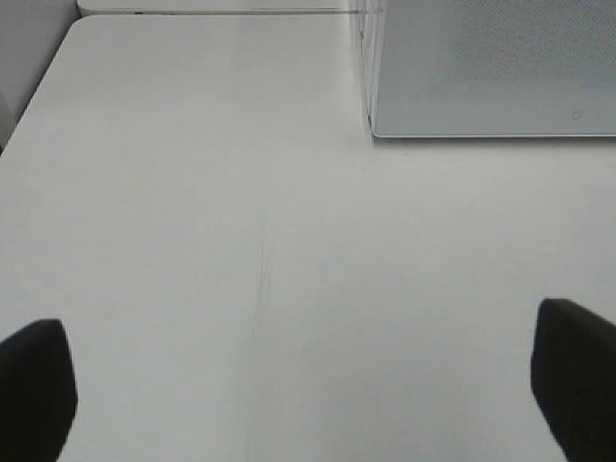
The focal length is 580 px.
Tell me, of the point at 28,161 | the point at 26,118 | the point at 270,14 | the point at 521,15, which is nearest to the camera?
the point at 521,15

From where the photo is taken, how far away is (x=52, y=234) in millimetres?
486

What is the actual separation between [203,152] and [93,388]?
9.46 inches

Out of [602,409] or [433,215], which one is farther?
[433,215]

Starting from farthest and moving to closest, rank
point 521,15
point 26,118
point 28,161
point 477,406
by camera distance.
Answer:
point 26,118 → point 28,161 → point 521,15 → point 477,406

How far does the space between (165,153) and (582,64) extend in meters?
0.370

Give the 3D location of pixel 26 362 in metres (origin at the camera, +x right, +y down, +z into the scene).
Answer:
(-0.049, 0.023, 0.103)

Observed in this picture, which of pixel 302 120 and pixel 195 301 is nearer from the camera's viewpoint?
pixel 195 301

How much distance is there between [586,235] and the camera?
0.470 m

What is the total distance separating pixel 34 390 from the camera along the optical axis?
10.6cm

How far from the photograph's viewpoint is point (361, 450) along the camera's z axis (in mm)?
367

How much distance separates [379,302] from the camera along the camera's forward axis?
1.432ft

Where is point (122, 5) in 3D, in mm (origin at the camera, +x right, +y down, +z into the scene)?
(-233, -284, 723)

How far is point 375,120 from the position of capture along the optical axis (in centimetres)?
51.9

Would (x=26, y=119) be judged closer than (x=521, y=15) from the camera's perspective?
No

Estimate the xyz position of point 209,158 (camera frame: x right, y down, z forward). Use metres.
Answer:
(-0.092, -0.069, 0.543)

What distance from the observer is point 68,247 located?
47.6cm

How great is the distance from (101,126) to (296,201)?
0.731ft

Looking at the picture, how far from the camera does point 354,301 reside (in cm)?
43.8

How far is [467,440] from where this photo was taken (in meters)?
0.370

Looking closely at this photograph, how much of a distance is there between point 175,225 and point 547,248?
0.302 m

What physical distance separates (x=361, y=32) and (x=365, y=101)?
0.116m

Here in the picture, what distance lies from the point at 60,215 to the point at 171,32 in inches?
11.65
